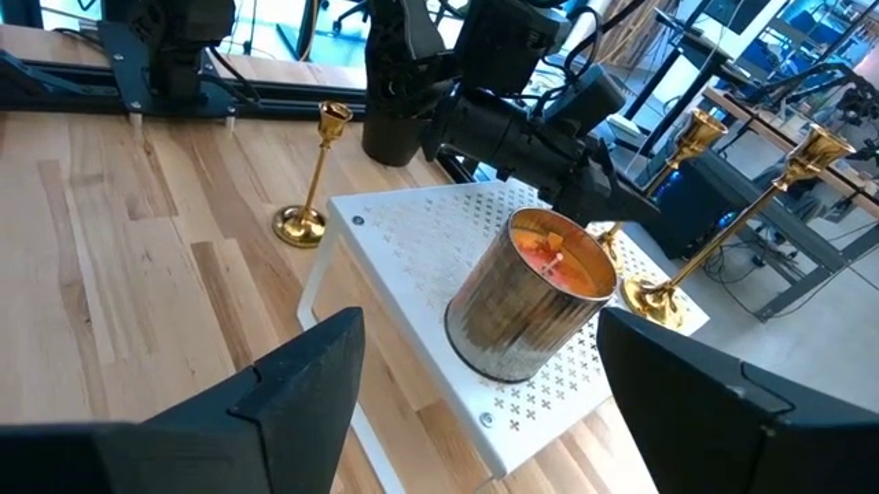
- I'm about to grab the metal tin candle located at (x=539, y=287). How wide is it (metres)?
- About 0.071 m across.
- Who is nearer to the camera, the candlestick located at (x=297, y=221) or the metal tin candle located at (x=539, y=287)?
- The closer one is the metal tin candle.
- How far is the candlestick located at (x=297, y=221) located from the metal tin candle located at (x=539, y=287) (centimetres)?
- That's roughly 36.1 cm.
